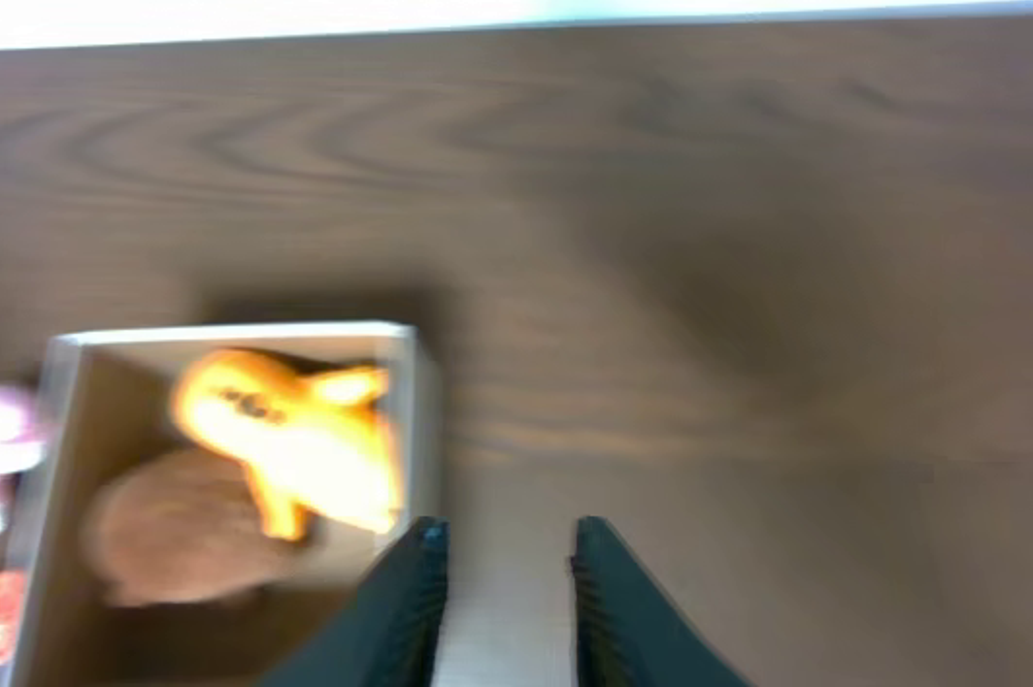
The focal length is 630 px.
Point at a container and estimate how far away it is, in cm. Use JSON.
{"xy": [88, 641], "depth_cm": 34.2}
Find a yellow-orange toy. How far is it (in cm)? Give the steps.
Position in the image: (294, 424)
Edges: (286, 365), (286, 538)
Span in the image = 538 - 365 = 173 px
Physical span ≈ 9.5 cm
Distance = focal length × physical span / span in the image = 630 × 9.5 / 173 = 34.6 cm
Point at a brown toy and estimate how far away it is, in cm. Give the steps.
Position in the image: (177, 548)
Edges: (97, 572), (252, 502)
Span in the image = √((252 - 97)² + (572 - 502)²) = 170 px
Physical span ≈ 9.5 cm
Distance = focal length × physical span / span in the image = 630 × 9.5 / 170 = 35.2 cm
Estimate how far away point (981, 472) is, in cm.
38.8
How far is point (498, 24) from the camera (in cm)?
50.9
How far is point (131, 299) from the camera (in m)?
0.457
